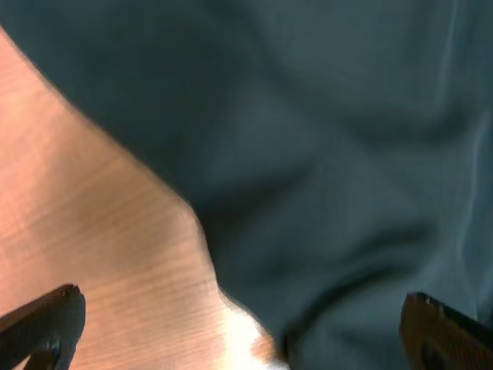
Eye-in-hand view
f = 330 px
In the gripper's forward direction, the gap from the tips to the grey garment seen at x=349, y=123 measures 131 mm.
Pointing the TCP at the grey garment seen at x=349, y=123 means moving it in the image up.
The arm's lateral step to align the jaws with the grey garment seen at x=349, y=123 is 65 mm right.
